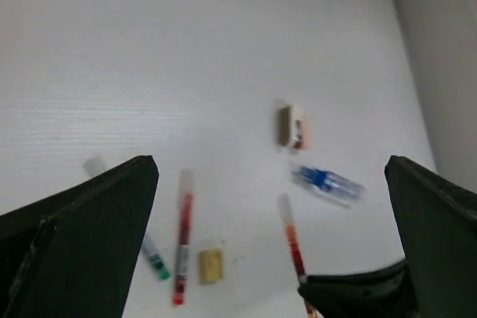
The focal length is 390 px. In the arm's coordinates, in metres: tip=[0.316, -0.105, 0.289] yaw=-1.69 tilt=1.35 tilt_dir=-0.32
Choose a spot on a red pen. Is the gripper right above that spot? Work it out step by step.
Red pen: pixel (188, 204)
Spot straight below the gripper: (68, 226)
Gap right in the picture ~ 0.115 m
Gap up in the picture ~ 0.033 m
Picture right, in the arm's axes = (cos(yaw), sin(yaw)) = (cos(-1.69), sin(-1.69)) = (-0.119, -0.993)
Picture up, in the arm's axes = (-sin(yaw), cos(yaw)) = (0.993, -0.119)
Move = gap right * picture right + gap up * picture up = 0.115 * (-0.119, -0.993) + 0.033 * (0.993, -0.119) = (0.019, -0.118) m
Target = tip + move = (0.316, -0.105) + (0.019, -0.118) = (0.335, -0.223) m
Distance to move = sqrt(0.019**2 + (-0.118)**2) = 0.120 m
Lined up (within 0.02 m)? 0.120 >= 0.02, so no
